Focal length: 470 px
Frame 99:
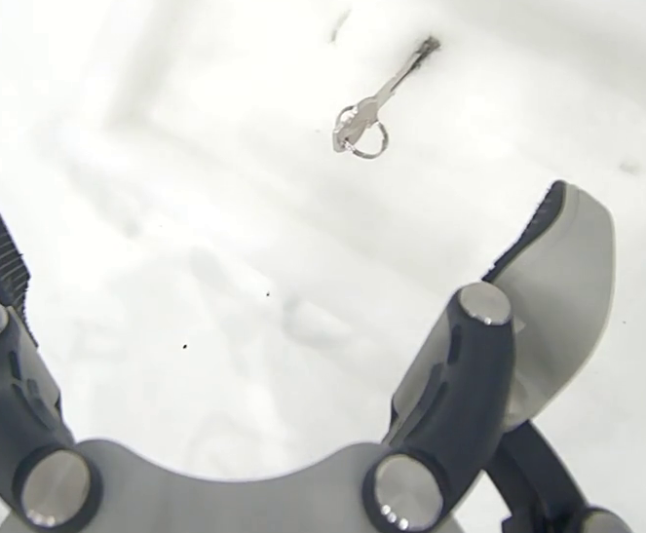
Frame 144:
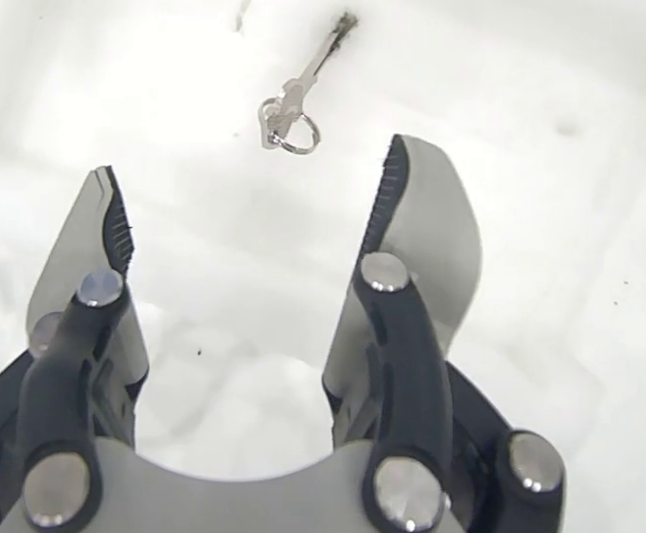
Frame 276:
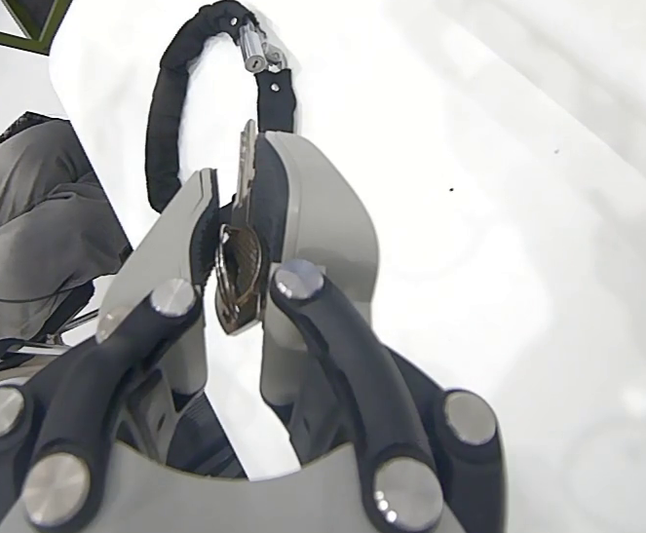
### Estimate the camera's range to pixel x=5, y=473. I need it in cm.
6.4 cm

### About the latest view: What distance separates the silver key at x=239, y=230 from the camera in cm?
11.8 cm

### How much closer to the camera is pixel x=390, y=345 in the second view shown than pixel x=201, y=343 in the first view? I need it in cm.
20.3 cm

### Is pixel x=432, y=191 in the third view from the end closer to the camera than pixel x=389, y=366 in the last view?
nope

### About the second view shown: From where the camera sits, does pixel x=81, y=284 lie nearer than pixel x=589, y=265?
yep

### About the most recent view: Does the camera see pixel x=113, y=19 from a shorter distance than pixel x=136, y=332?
nope

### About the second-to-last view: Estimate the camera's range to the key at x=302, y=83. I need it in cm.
15.9 cm

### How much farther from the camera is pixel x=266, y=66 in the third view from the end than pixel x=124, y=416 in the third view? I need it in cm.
12.0 cm

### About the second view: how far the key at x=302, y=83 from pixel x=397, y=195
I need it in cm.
8.2 cm

